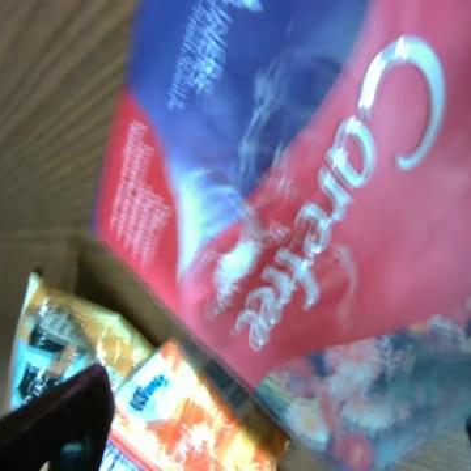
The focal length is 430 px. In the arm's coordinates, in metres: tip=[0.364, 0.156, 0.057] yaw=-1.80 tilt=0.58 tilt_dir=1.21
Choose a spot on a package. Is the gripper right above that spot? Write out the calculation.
Package: pixel (178, 429)
Spot straight below the gripper: (391, 279)
Offset right in the picture: about -0.083 m
Offset up in the picture: about -0.088 m
Picture right, in the arm's axes = (cos(yaw), sin(yaw)) = (cos(-1.80), sin(-1.80)) = (-0.227, -0.974)
Picture up, in the arm's axes = (-sin(yaw), cos(yaw)) = (0.974, -0.227)
Move = offset right * picture right + offset up * picture up = -0.083 * (-0.227, -0.974) + (-0.088) * (0.974, -0.227) = (-0.067, 0.101) m
Goal = tip + move = (0.364, 0.156) + (-0.067, 0.101) = (0.297, 0.257) m
Length of the move = sqrt((-0.067)^2 + 0.101^2) = 0.121 m
Lined up (within 0.02 m)? 0.121 >= 0.02, so no
